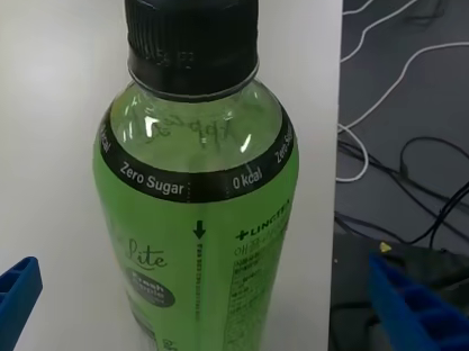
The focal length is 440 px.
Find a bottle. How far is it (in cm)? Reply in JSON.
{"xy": [196, 181], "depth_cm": 11.1}
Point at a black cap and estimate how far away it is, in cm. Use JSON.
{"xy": [190, 26], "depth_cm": 9.0}
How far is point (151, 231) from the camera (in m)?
0.12
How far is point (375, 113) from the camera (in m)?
1.49
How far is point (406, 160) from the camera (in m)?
1.33
